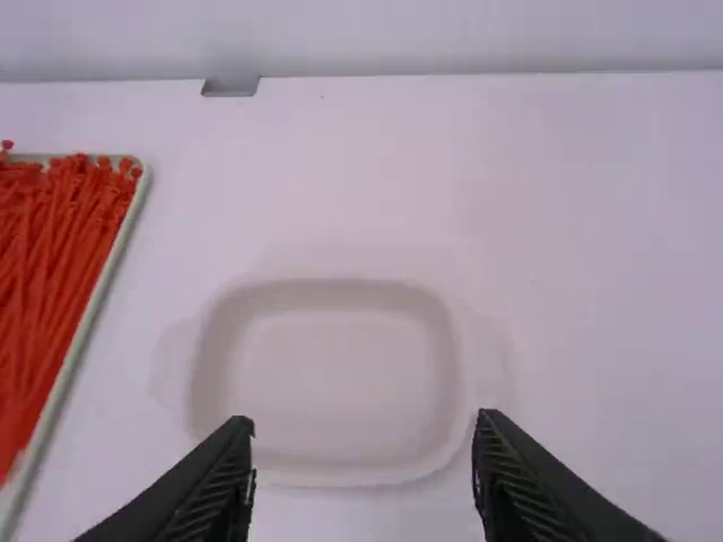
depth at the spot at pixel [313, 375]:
332mm
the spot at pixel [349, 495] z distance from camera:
292mm
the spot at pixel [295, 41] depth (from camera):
489mm
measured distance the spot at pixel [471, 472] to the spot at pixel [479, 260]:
166mm
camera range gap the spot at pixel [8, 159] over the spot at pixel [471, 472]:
170mm
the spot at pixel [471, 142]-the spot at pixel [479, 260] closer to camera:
the spot at pixel [479, 260]
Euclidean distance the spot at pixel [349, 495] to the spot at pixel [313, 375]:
86mm
